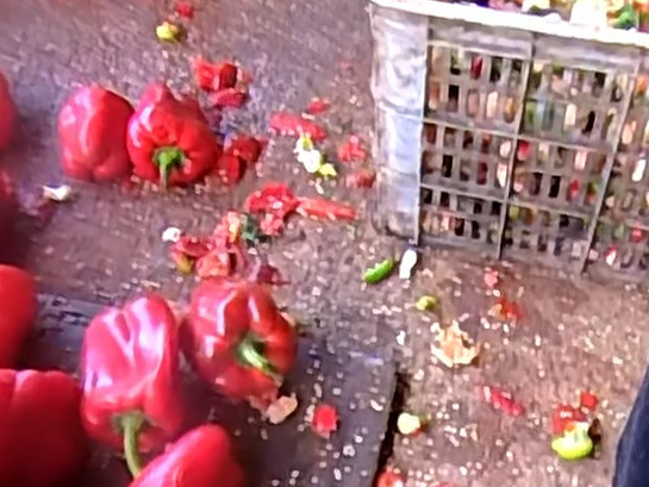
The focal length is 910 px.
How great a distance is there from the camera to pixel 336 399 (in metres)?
0.787

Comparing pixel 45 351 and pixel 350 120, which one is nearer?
pixel 45 351

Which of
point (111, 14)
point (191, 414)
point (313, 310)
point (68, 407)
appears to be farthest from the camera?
point (111, 14)

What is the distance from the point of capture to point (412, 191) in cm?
86.3

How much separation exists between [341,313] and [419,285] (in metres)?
0.083

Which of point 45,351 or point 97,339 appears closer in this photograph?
point 97,339

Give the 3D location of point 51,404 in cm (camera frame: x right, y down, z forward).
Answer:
(-20.6, 12.3, 71.3)

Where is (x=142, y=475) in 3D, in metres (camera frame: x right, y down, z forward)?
(-0.136, 0.174, 0.694)

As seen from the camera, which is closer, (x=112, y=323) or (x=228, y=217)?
(x=112, y=323)

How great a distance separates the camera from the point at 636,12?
0.741m

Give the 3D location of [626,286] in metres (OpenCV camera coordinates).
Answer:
(0.293, 0.041, 0.857)

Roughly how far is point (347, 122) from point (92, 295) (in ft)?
1.139

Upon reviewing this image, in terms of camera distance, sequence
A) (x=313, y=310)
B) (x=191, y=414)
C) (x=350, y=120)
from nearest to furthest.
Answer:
(x=191, y=414)
(x=313, y=310)
(x=350, y=120)

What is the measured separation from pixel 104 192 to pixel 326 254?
0.255 m

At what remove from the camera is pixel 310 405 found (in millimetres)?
784

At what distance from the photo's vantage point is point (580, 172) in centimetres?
78.0

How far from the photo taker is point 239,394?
77.5 cm

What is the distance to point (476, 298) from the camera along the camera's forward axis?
34.28 inches

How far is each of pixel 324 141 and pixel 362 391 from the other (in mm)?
341

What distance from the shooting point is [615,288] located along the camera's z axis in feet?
2.820

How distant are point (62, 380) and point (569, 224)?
18.35 inches

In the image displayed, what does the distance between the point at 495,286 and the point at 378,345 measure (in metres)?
0.134

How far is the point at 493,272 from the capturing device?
88.6 cm
